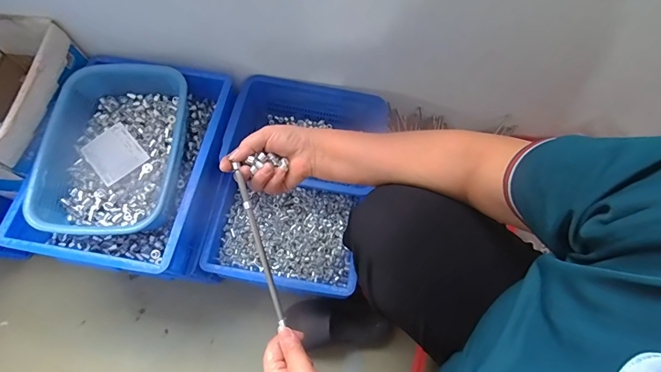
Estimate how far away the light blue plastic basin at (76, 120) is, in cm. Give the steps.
Endpoints: (105, 64), (104, 235)
Physical span ~ 33.1 cm
Apparent span = sqrt((105 - 104)**2 + (235 - 64)**2) = 171 px
Focal length ~ 360 px
Depth = focal length * physical span / apparent span = 360 * 33.1 / 171 = 69.7 cm
